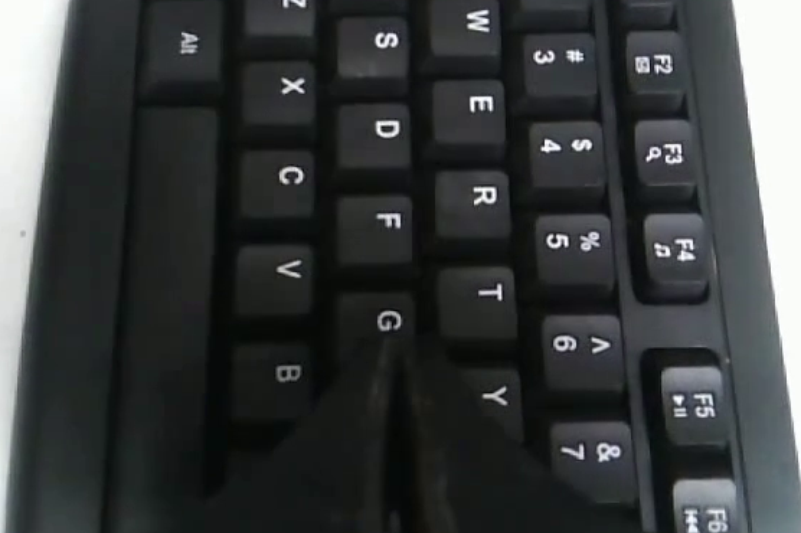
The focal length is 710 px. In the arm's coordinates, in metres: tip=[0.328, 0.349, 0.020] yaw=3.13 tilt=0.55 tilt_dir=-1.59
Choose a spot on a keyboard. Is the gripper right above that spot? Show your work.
Keyboard: pixel (346, 126)
Going straight down, the gripper lands at: (395, 421)
Error right in the picture ≈ -0.011 m
Error up in the picture ≈ 0.056 m
Picture right, in the arm's axes = (cos(yaw), sin(yaw)) = (cos(3.13), sin(3.13)) = (-1.000, 0.012)
Picture up, in the arm's axes = (-sin(yaw), cos(yaw)) = (-0.012, -1.000)
Move = error right * picture right + error up * picture up = -0.011 * (-1.000, 0.012) + 0.056 * (-0.012, -1.000) = (0.010, -0.056) m
Goal = tip + move = (0.328, 0.349) + (0.010, -0.056) = (0.338, 0.293) m
Distance to move = sqrt(0.010^2 + (-0.056)^2) = 0.057 m
Lined up (within 0.02 m)? 0.057 >= 0.02, so no
